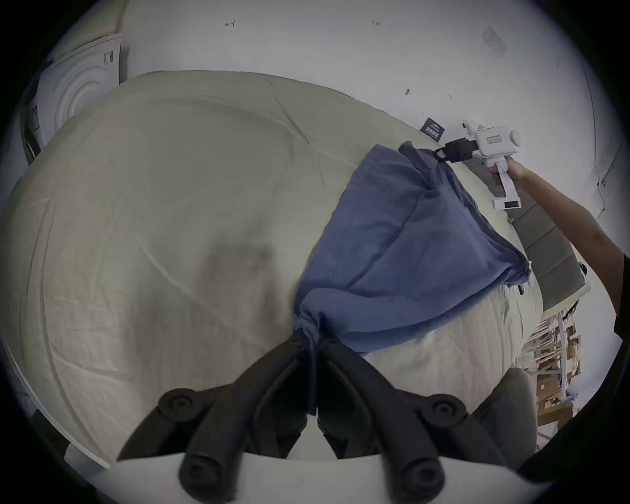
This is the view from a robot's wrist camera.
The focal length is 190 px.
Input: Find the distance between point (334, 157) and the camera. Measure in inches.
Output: 9.5
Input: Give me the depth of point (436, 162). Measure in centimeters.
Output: 33.1
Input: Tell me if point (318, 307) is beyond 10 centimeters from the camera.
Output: Yep.
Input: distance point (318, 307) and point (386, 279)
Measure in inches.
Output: 2.9
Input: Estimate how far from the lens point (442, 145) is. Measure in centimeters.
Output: 97.5
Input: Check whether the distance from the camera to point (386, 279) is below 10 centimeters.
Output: Nope.
